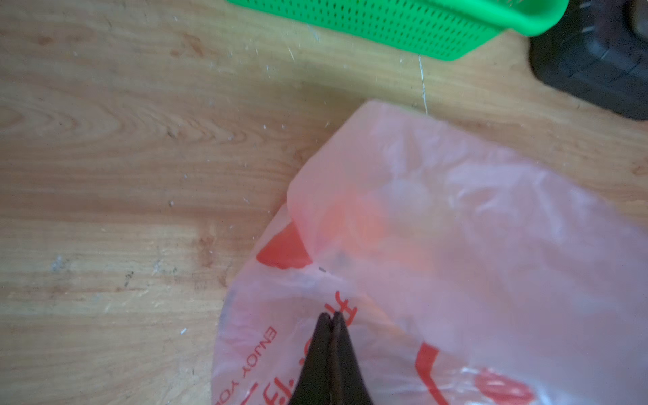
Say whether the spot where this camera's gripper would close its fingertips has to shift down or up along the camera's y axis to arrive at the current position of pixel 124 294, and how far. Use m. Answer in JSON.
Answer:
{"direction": "down", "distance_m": 0.024}

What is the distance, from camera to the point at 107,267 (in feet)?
0.592

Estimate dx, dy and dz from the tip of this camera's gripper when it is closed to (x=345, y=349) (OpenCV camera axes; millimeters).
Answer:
(6, -5, -22)

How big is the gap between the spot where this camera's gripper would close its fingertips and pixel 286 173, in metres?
0.155

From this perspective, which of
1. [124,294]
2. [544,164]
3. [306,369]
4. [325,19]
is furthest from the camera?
[544,164]

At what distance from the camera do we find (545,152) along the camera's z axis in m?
0.315

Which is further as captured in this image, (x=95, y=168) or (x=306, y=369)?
(x=95, y=168)

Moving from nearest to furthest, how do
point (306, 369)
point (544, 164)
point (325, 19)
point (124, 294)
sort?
point (306, 369), point (124, 294), point (325, 19), point (544, 164)

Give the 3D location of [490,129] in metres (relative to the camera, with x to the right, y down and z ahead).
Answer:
(0.210, -0.079, 0.296)

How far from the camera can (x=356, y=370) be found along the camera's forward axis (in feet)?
0.213

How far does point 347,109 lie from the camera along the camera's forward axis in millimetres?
250

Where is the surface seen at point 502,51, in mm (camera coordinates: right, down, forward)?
(244, -189, 320)

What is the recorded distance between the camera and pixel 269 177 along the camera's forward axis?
22.0cm

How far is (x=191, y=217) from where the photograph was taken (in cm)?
20.0

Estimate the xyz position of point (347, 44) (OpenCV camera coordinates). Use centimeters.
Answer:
(2.1, -16.2, 26.1)

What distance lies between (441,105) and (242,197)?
0.253 meters

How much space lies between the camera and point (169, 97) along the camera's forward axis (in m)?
0.208

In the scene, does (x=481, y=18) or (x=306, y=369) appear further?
(x=481, y=18)

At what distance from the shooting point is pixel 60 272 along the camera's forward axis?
0.173 m

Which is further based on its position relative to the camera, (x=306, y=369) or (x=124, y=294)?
(x=124, y=294)

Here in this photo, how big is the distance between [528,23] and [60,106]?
1.312 ft

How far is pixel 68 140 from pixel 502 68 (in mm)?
488

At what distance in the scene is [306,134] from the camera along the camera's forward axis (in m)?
0.235

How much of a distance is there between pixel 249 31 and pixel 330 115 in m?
0.116

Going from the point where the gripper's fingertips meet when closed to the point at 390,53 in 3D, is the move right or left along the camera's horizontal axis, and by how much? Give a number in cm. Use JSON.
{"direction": "right", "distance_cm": 7.5}

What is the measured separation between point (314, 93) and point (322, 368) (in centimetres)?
23.1

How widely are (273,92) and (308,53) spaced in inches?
2.35
